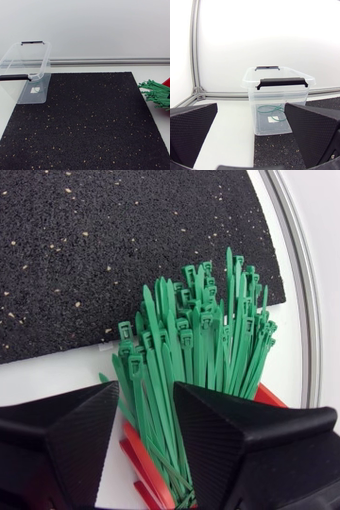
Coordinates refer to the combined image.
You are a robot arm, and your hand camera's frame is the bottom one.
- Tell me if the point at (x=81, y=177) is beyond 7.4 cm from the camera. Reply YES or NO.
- YES
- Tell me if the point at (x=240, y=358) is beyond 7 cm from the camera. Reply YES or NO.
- YES
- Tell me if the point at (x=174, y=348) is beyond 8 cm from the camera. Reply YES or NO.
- YES
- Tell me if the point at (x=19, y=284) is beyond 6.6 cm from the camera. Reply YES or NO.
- YES
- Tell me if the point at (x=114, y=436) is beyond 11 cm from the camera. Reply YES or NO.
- YES
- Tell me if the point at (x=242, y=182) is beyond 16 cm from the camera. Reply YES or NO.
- YES
